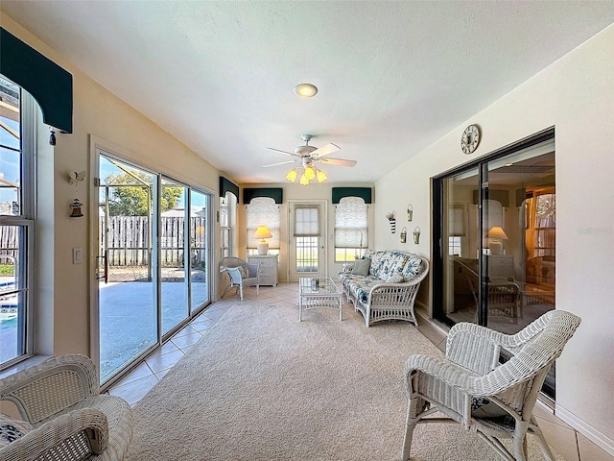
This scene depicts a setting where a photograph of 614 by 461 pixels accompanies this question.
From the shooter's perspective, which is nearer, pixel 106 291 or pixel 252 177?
pixel 106 291

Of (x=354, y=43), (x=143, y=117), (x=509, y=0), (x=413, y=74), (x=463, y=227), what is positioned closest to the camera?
(x=509, y=0)

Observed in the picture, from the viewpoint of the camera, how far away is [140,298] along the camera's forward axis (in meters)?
3.34

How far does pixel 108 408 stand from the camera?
1.34 m

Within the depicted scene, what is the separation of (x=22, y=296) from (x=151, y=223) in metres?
1.44

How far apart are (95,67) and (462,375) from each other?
2919 millimetres

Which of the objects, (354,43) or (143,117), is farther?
(143,117)

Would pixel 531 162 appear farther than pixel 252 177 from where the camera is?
No

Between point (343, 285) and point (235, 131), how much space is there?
3249 mm

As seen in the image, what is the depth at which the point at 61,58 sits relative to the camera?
1846 millimetres

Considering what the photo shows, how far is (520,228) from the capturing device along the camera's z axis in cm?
252

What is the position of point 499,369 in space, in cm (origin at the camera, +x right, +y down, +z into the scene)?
(86, 62, 127)

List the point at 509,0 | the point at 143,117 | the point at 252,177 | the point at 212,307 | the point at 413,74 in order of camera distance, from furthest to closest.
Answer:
the point at 252,177
the point at 212,307
the point at 143,117
the point at 413,74
the point at 509,0

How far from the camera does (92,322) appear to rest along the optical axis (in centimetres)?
214

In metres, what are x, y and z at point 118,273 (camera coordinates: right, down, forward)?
(-1.97, 0.45, 2.98)

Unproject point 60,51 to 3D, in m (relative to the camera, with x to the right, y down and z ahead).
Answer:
(-1.55, -1.13, 1.80)

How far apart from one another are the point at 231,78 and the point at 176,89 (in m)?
0.52

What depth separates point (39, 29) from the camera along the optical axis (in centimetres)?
160

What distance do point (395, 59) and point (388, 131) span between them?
1455 mm

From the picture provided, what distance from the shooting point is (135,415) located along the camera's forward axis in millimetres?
1947

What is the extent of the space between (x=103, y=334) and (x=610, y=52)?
437 centimetres

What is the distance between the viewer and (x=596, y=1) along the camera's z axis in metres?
1.42

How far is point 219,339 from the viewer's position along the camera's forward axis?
3311 mm
